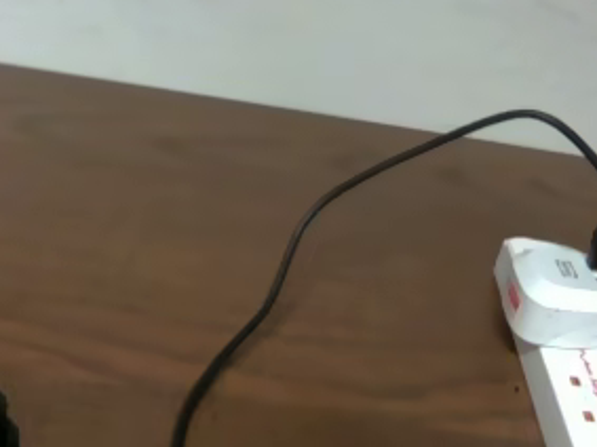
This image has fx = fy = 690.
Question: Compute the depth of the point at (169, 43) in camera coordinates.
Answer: 59.4 cm

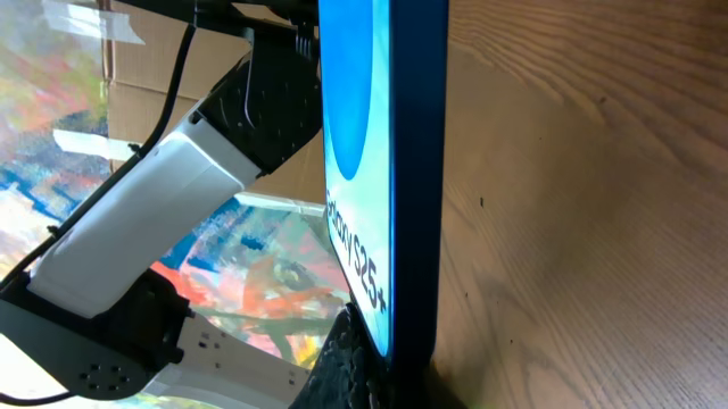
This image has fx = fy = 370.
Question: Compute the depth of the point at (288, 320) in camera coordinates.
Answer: 119.5 cm

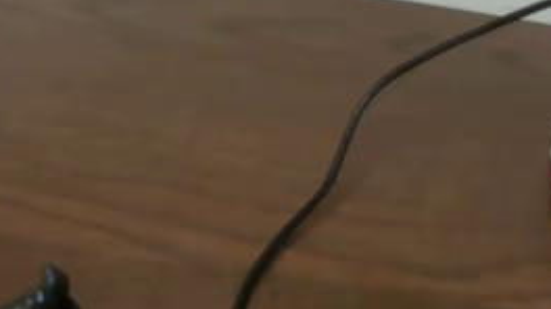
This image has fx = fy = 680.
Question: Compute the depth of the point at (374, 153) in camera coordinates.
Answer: 40.7 cm

